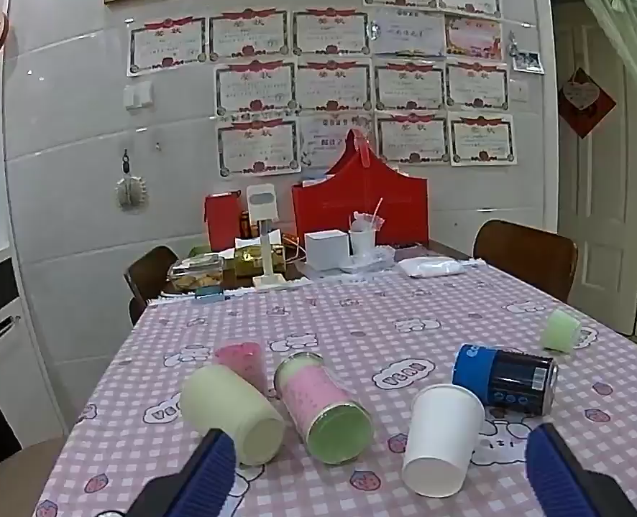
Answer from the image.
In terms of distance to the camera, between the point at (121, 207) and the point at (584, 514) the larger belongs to the point at (121, 207).
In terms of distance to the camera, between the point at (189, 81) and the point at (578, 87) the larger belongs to the point at (578, 87).
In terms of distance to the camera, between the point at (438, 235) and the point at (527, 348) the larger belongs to the point at (438, 235).
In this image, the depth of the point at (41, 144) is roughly 1.3 meters.
